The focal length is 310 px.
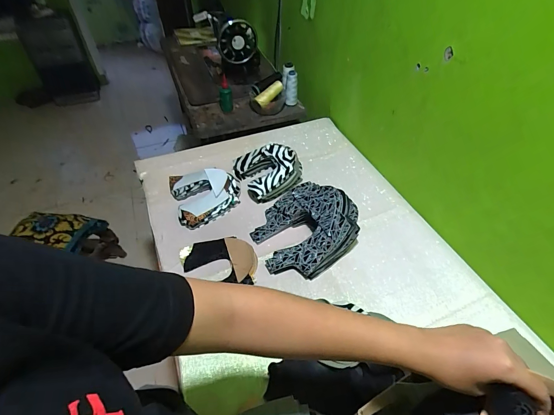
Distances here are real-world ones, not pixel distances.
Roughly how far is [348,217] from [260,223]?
203 millimetres

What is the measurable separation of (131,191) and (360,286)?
1.57m

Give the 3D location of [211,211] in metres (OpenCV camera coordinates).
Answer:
(-0.152, 0.009, 0.725)

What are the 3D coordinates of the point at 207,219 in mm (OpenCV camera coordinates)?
(-162, 29, 727)

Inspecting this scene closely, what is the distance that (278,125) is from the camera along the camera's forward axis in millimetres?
1002

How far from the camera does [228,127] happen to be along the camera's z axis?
40.07 inches

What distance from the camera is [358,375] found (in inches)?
19.76

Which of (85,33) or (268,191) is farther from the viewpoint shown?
(85,33)

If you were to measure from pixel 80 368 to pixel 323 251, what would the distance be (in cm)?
48.3

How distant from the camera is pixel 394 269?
64.7 cm

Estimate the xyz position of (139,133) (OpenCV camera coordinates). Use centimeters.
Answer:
(-99.4, -53.2, 227.2)

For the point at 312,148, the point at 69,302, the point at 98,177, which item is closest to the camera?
the point at 69,302

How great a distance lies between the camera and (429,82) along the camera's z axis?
0.62m

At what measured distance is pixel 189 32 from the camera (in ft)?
4.53

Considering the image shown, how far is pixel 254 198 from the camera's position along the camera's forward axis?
783mm

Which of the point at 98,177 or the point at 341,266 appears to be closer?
the point at 341,266

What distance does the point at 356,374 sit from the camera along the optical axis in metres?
0.50

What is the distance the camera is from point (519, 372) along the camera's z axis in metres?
0.29

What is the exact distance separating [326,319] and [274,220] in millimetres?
408

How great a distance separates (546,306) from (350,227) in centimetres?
35.0

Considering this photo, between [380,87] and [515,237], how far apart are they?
1.588 ft

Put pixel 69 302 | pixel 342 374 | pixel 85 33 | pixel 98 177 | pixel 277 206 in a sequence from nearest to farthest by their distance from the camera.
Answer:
pixel 69 302 < pixel 342 374 < pixel 277 206 < pixel 98 177 < pixel 85 33

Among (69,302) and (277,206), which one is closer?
(69,302)
